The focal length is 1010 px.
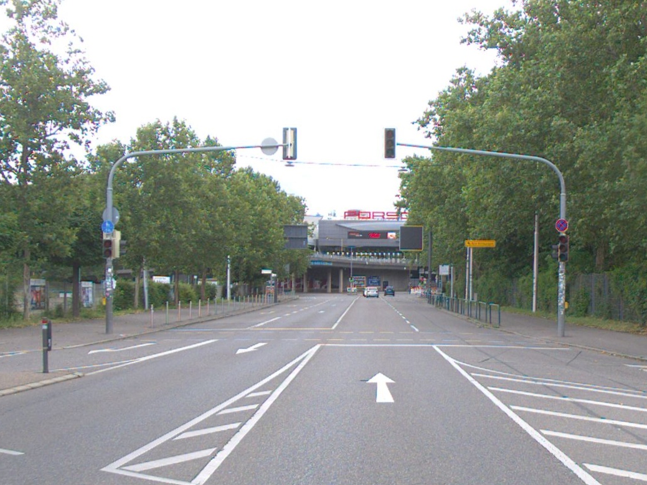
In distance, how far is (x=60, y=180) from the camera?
117 feet

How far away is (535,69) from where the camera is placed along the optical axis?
44760mm

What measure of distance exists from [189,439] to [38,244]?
2740 centimetres

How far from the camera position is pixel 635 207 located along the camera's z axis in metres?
32.4

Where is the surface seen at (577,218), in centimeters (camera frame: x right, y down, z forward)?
(990, -88, 3862)

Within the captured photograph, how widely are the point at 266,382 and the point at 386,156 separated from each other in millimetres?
17424

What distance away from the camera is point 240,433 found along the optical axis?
35.8 feet

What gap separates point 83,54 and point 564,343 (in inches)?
767

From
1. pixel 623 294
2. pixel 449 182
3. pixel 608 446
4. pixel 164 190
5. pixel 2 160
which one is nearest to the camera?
pixel 608 446

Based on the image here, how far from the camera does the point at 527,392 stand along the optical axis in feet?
50.1

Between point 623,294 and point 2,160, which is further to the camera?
point 623,294

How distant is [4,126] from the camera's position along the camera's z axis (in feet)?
116

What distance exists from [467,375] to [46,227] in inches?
898

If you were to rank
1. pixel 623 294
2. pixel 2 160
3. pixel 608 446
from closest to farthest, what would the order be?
pixel 608 446, pixel 2 160, pixel 623 294

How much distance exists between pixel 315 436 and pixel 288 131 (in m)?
23.9

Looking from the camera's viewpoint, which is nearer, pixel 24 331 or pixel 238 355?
pixel 238 355

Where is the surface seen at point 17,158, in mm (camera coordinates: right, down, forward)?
(-11248, -2928, 38240)

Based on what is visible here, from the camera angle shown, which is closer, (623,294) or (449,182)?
(623,294)

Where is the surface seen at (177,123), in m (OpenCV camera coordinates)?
(-7.76, -6.06, 54.99)

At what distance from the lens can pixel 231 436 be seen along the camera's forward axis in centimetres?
1073

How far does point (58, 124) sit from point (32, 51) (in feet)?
10.6

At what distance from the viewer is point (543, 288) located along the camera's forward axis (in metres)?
56.4

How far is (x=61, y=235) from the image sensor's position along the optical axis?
37.7m
